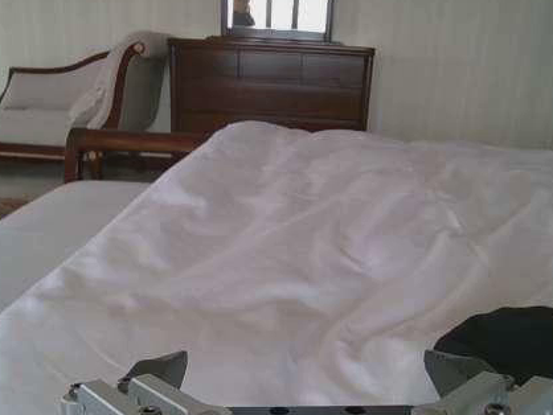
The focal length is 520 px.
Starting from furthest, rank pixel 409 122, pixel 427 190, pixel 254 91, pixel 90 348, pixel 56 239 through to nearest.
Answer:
pixel 409 122, pixel 254 91, pixel 56 239, pixel 427 190, pixel 90 348

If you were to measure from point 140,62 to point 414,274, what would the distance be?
2.572 m

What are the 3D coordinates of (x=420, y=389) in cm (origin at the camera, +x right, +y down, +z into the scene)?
(10.7, 13.6, 38.0)

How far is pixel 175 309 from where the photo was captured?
452 millimetres

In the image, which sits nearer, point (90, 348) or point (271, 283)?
point (90, 348)

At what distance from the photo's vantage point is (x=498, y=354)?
39.3 cm

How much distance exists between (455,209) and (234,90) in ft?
7.664

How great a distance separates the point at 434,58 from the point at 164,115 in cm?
175.9

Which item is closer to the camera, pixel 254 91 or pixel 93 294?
pixel 93 294

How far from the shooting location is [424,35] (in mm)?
3308

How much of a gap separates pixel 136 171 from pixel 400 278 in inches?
126.57

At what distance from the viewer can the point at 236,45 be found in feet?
9.652

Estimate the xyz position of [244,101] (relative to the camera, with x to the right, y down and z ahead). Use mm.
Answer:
(-186, -604, 3025)

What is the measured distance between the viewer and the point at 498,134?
11.287 feet

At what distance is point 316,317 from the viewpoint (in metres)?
0.489

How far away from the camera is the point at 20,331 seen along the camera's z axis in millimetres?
377

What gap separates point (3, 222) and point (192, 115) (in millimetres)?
1944

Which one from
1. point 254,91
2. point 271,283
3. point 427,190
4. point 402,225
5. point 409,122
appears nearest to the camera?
point 271,283

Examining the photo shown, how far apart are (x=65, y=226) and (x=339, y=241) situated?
75.1 cm

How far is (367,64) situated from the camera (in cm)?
294.2

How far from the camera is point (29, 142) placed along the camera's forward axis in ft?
9.431

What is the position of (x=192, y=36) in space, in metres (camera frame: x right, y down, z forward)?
(-0.535, -1.085, 3.389)

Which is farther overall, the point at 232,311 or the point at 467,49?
the point at 467,49
